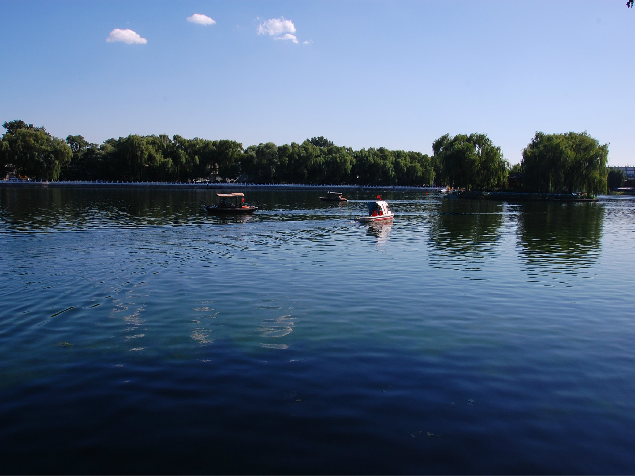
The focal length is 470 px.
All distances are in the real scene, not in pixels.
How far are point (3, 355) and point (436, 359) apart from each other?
27.7ft

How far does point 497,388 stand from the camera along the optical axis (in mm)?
7959

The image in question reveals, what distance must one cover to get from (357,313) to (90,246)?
1671 cm

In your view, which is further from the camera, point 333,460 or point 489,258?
point 489,258

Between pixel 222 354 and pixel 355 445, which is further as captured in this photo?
pixel 222 354

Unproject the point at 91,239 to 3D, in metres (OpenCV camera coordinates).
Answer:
(-12.57, 0.07, 25.84)

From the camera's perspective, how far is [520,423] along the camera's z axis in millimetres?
6851

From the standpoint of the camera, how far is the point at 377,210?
135 ft

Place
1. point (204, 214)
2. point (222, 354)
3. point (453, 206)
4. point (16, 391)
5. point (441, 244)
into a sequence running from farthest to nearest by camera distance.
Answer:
point (453, 206) → point (204, 214) → point (441, 244) → point (222, 354) → point (16, 391)

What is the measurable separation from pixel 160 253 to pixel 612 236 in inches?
1130

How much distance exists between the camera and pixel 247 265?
18923 mm

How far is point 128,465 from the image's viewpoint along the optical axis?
5.69m

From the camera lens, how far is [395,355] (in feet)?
30.6

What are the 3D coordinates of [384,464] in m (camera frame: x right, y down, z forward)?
(0.84, 2.83, 5.85)

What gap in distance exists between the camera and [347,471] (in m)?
5.69

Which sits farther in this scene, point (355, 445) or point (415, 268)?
point (415, 268)

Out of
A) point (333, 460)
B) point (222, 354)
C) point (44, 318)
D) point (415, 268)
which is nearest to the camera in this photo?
point (333, 460)

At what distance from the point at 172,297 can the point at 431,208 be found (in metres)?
50.3

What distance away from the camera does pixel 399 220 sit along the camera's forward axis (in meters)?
42.4

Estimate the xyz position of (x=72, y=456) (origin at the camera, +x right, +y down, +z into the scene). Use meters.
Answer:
(-3.09, 2.76, 5.85)

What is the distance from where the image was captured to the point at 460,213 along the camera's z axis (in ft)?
168

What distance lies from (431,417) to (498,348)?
3.65 metres

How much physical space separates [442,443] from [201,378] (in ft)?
13.5
